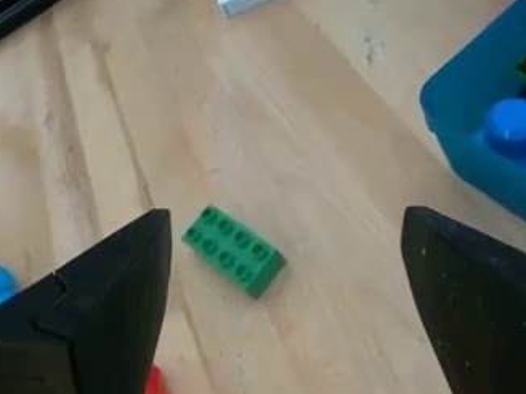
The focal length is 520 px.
Q1. Pushed sideways the short way to the frame's border, which border does the teal bin seen at 477,79 hit, right or left?
A1. Right.

Q2. Which border of the image, left or right, is nearer to the teal bin seen at 477,79?
A2. Right.

